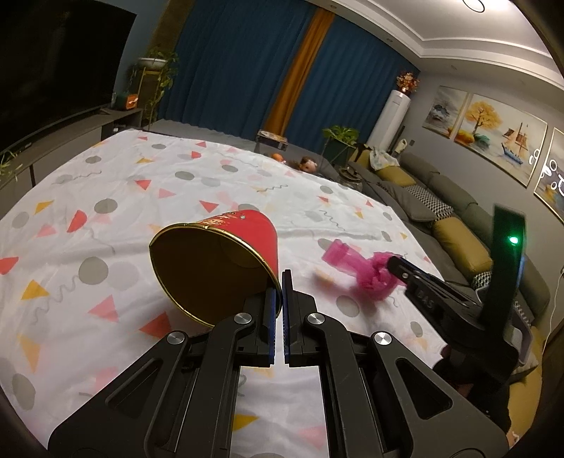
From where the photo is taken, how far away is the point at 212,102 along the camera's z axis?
262.3 cm

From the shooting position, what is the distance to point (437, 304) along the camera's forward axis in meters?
0.106

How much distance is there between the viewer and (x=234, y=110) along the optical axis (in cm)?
274.7

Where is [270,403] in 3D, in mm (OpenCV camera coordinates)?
(-6, 128, 113)

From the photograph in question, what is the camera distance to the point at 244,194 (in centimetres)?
33.7

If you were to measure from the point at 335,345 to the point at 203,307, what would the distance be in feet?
0.318

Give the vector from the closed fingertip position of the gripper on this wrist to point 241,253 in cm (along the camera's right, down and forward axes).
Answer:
(-3.0, -1.2, 3.8)

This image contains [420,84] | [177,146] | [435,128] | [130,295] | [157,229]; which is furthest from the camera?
[420,84]

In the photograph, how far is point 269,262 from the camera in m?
0.105

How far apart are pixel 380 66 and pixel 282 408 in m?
3.847

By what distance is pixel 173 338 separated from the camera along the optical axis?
2.54 inches

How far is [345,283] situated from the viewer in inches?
9.95

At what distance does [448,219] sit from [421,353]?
1.912m

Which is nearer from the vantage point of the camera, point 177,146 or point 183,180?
point 183,180

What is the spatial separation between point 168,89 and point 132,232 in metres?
3.304

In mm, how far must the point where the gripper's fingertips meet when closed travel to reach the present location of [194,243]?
66

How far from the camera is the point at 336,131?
1312mm

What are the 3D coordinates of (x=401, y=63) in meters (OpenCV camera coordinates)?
(2.005, -2.655, 2.347)

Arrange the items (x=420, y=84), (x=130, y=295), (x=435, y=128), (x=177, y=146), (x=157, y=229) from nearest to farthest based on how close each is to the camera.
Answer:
(x=130, y=295) < (x=157, y=229) < (x=177, y=146) < (x=435, y=128) < (x=420, y=84)

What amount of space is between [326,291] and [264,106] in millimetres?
3111

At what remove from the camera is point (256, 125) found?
9.574ft

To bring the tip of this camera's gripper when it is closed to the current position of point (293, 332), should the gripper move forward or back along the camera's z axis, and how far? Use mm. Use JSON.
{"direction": "back", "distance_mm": 55}

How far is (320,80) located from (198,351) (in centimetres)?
338.4

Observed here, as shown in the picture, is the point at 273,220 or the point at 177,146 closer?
the point at 273,220

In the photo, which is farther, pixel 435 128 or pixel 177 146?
pixel 435 128

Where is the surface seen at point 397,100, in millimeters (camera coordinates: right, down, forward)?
(1800, -1892, 2505)

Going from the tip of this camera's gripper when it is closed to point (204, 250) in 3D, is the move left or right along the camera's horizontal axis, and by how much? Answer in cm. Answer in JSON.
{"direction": "left", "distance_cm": 5.6}
